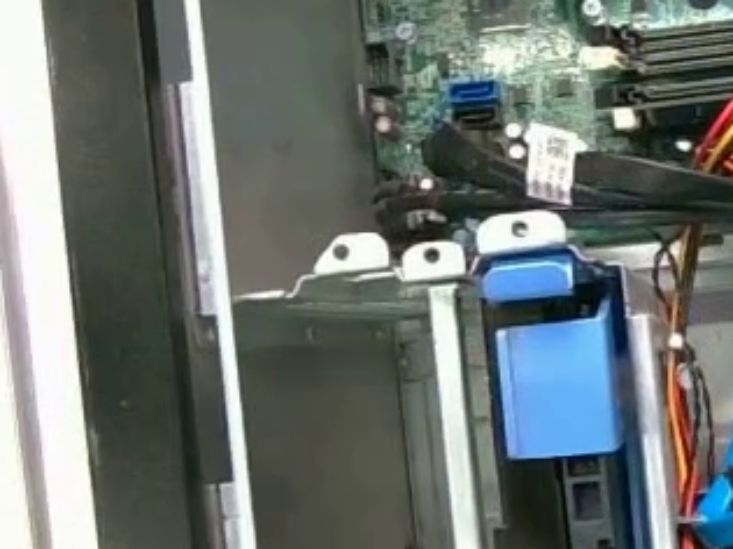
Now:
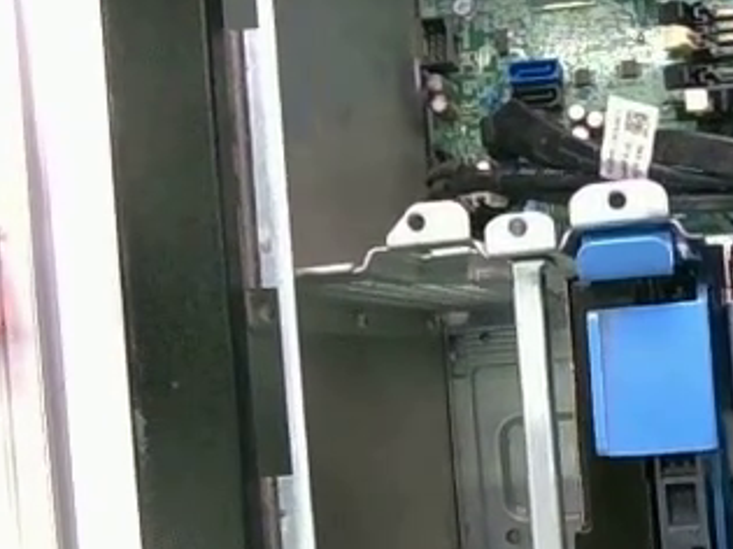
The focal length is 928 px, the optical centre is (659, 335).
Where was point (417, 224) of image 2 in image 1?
[342, 254]
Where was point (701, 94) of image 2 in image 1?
[628, 113]
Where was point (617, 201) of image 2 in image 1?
[520, 230]
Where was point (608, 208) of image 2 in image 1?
[512, 237]
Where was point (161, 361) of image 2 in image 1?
[112, 383]
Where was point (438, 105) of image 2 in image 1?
[382, 126]
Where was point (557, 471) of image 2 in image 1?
[475, 473]
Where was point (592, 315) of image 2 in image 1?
[501, 332]
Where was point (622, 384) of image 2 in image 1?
[529, 394]
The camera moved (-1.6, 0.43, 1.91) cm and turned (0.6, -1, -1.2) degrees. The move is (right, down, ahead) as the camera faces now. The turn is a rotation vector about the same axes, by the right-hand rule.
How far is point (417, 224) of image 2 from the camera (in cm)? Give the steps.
In image 1: (342, 254)
Lens distortion: small
With the camera's turn undone = (342, 254) rotated by (-0.6, 1, 1.2) degrees = (362, 258)
Disparity in x = 362 - 417 = -55 px
Pixels from centre = 362 - 659 = -297 px
Depth = (focal length · move right - pixels from centre · move ahead) / disparity = (928 · (-1.6) - (-297) · 1.91) / (-55) = (-1484.8 - (-567.27)) / (-55) = -917.53 / (-55) = 16.7 cm
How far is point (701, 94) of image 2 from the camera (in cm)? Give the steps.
In image 1: (628, 113)
Lens distortion: small
With the camera's turn undone = (628, 113) rotated by (-0.6, 1, 1.2) degrees = (649, 123)
Disparity in x = 649 - 701 = -52 px
Pixels from centre = 649 - 659 = -10 px
Depth = (focal length · move right - pixels from centre · move ahead) / disparity = (928 · (-1.6) - (-10) · 1.91) / (-52) = (-1484.8 - (-19.1)) / (-52) = -1465.7 / (-52) = 28.2 cm
